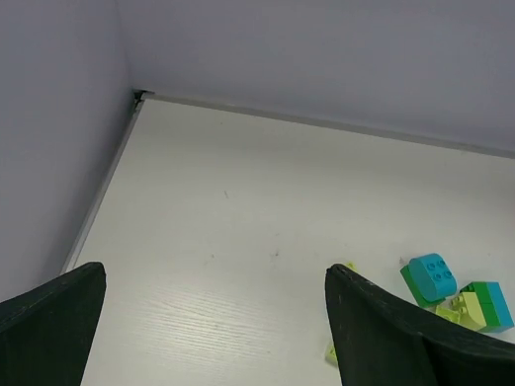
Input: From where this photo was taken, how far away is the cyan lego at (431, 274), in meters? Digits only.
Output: 0.505
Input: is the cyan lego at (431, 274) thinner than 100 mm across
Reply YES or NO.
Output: YES.
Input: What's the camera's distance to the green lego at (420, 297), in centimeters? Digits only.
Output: 53.1
